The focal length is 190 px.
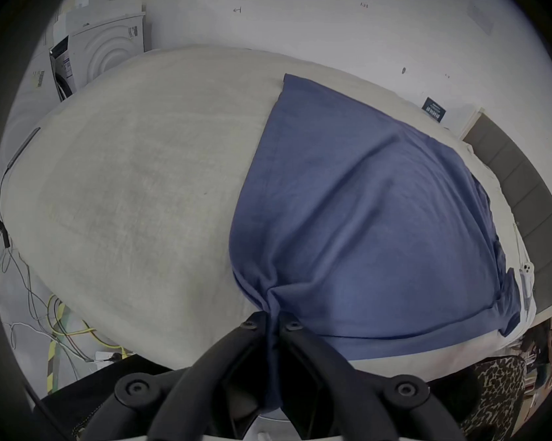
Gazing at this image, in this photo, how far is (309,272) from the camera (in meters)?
0.129

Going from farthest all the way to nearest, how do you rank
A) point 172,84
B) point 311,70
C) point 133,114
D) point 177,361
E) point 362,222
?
point 311,70, point 172,84, point 133,114, point 362,222, point 177,361

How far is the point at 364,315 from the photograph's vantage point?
0.413 feet

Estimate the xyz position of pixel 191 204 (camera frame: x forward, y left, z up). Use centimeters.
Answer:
(14.1, 6.8, 1.4)

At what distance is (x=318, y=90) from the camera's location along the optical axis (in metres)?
0.310

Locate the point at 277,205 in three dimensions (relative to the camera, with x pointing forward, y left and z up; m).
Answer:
(0.152, -0.002, 0.012)

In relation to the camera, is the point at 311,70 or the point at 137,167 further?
the point at 311,70

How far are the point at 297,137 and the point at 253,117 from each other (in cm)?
7.0

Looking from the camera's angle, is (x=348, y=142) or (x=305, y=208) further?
(x=348, y=142)

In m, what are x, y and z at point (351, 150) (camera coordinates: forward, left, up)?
(0.217, -0.096, 0.090)

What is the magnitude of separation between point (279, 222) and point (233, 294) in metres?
0.064

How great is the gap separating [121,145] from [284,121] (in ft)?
0.698

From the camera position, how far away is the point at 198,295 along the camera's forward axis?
10.8 centimetres

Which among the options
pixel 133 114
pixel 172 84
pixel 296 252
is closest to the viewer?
pixel 296 252

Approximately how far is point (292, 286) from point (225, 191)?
3.69 inches

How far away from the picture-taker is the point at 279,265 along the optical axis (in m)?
0.128

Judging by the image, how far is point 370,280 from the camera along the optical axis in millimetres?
141

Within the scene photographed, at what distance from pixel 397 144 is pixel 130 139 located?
41.0 cm

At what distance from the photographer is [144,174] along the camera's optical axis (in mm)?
149

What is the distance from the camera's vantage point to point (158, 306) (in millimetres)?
99

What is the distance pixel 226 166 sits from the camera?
0.170 m

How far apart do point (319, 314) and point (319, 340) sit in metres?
0.049

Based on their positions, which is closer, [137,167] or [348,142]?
[137,167]
